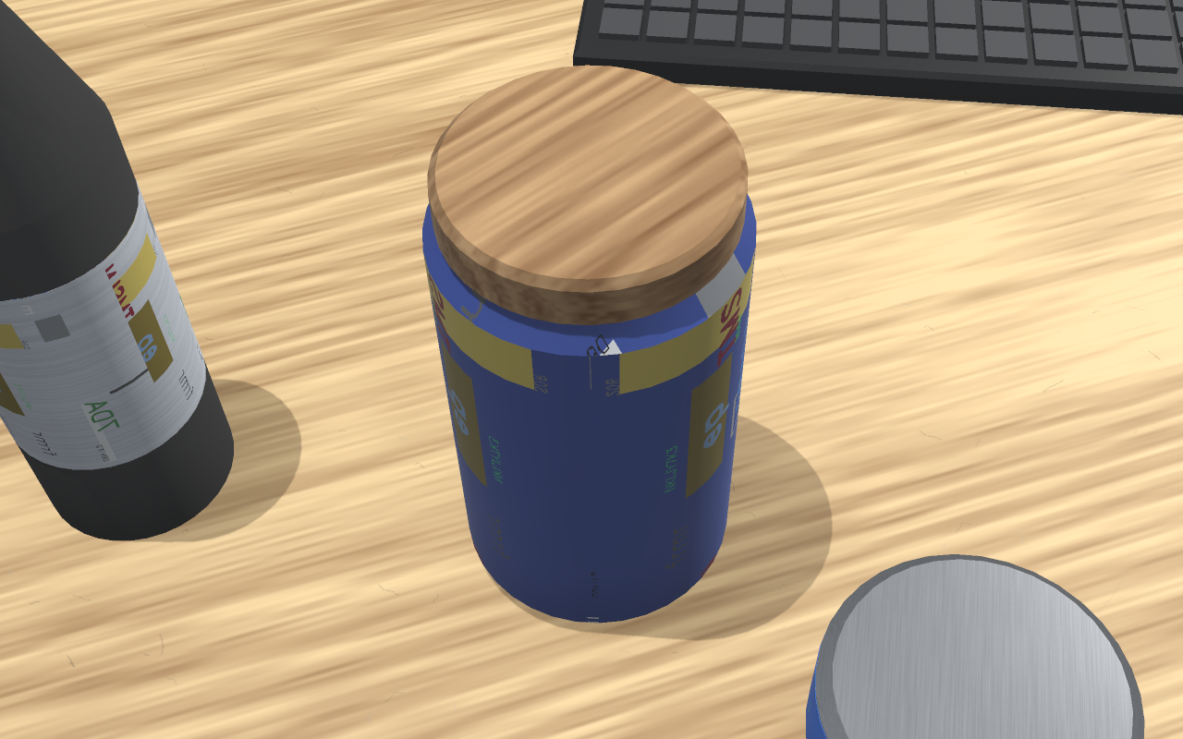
Seen from the camera, of the jar at x=591, y=332 and pixel x=1052, y=513 the further one is pixel x=1052, y=513.
Seen from the camera, of pixel x=922, y=607 and pixel x=389, y=343 the further one is pixel x=389, y=343.
Seen from the camera, of pixel x=1058, y=58 and pixel x=10, y=322 the further one is pixel x=1058, y=58.
Seen from the camera, of pixel x=514, y=286 and pixel x=484, y=535 the further one is pixel x=484, y=535.
As the crow flies, the jar at x=591, y=332 to pixel x=1052, y=513 is 19.9 cm.
